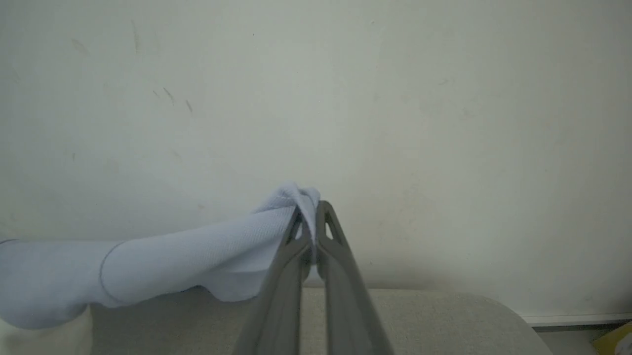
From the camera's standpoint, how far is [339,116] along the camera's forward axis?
266 mm

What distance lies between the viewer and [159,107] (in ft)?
0.865

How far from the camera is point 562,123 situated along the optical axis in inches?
10.37

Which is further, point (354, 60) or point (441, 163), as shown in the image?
point (441, 163)

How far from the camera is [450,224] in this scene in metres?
0.369

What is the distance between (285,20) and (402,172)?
21.4 cm

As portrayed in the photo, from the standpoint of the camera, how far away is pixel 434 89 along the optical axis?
0.245 metres

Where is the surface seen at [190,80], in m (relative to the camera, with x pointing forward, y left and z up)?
(0.246, 0.126, 0.099)

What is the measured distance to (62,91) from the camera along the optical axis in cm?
25.4

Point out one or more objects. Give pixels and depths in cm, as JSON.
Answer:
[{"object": "grey desk", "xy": [419, 320], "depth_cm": 28.4}]

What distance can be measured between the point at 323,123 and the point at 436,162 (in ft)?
0.490

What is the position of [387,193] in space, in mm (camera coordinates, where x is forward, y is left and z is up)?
(333, -100, -23)

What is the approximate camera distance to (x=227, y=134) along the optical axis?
0.283m

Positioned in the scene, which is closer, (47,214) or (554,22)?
(554,22)

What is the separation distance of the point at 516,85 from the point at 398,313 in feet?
0.933

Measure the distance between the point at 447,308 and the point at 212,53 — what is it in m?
0.396

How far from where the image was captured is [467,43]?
21.9 cm

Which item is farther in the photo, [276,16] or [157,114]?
[157,114]
